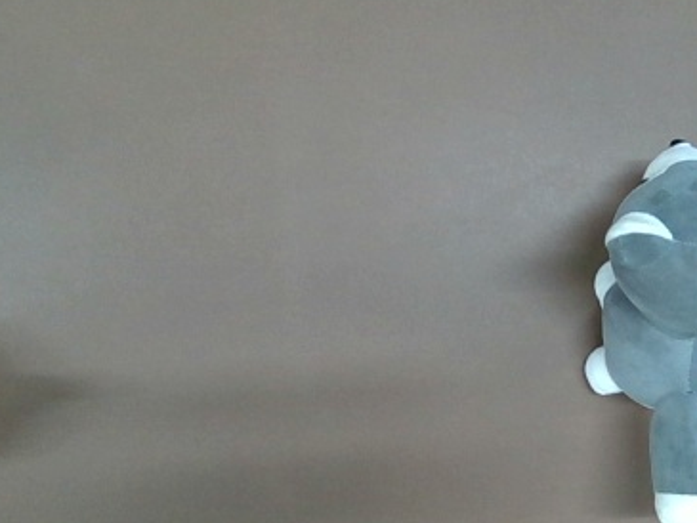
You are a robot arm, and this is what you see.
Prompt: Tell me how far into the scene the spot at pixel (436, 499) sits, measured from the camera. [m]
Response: The spot at pixel (436, 499) is at a depth of 0.605 m.

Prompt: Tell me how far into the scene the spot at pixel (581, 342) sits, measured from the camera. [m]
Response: The spot at pixel (581, 342) is at a depth of 0.588 m.

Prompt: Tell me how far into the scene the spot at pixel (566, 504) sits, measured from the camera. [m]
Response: The spot at pixel (566, 504) is at a depth of 0.589 m.

